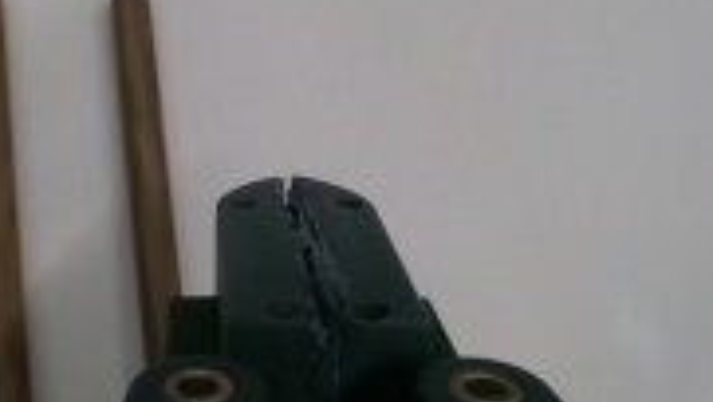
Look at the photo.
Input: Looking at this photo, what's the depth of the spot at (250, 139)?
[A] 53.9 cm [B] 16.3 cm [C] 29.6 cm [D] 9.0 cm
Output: B
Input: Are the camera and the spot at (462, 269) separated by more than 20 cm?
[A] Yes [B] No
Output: B
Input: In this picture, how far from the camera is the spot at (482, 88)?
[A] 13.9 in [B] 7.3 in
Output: B
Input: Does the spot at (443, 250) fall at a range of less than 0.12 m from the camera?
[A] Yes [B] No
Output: B
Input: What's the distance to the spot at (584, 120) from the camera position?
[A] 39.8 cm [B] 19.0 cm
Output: B
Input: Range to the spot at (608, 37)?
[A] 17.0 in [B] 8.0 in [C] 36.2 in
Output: B
